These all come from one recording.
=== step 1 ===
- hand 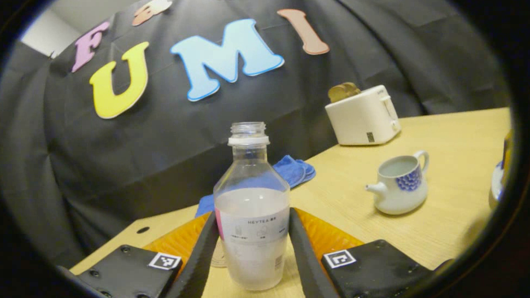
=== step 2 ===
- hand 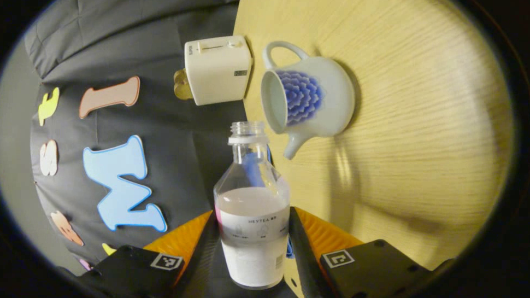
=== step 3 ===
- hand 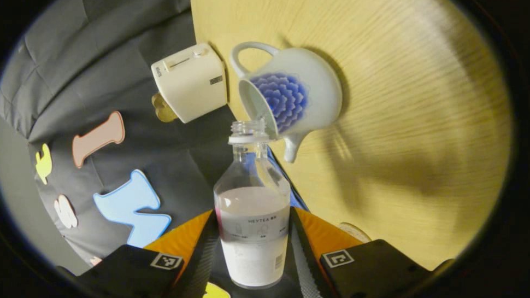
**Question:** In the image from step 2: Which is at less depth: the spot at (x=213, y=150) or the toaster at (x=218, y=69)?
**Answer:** toaster at (x=218, y=69)

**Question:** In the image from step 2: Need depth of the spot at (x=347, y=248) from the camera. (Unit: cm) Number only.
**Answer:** 7.7

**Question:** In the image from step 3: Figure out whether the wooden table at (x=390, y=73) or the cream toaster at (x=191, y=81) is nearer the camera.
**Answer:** wooden table

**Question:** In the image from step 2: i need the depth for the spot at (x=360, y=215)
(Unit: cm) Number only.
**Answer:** 14.7

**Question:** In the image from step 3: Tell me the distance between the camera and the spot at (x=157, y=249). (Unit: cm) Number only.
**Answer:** 7.2

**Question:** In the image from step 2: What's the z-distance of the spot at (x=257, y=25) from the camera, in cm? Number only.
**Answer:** 27.4

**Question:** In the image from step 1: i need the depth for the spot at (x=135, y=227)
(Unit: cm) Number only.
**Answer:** 44.9

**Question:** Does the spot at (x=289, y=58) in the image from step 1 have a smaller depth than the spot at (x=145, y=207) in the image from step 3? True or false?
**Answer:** false

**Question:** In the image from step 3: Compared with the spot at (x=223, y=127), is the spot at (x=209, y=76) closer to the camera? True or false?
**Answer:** true

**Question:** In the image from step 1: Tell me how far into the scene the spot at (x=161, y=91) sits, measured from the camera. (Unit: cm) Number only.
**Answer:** 50.3

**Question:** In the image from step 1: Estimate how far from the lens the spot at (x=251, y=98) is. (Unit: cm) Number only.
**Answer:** 55.9

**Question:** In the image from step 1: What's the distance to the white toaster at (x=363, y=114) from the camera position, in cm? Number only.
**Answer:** 40.8

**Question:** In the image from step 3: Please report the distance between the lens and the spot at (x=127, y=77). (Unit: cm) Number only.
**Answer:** 36.8

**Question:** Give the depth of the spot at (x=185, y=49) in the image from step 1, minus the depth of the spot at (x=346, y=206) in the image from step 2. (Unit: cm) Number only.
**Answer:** 33.4

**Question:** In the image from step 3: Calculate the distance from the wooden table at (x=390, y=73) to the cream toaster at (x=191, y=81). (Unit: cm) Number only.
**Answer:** 35.1

